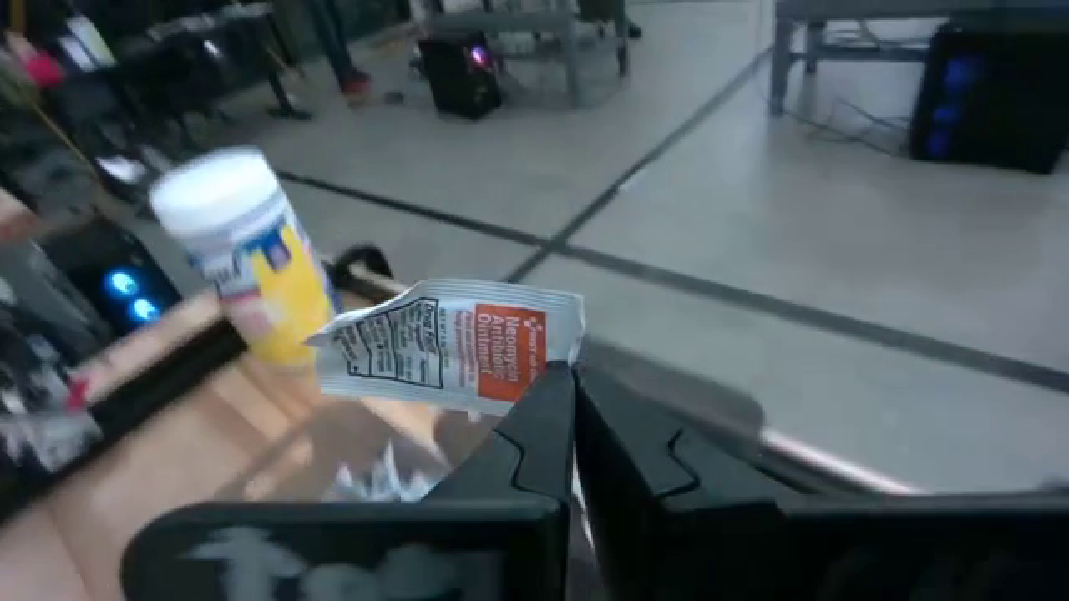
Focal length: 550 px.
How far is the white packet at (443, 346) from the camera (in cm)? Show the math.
Actual size ≈ 2.7 cm
Edges: (437, 402), (452, 279)
Apparent size = √((452 − 437)² + (402 − 279)²) = 124 px
Depth = focal length × actual size / apparent size = 550 × 2.7 / 124 = 12.0 cm
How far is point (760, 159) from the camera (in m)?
2.561
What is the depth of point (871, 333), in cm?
162.9
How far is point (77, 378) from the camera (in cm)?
63.1
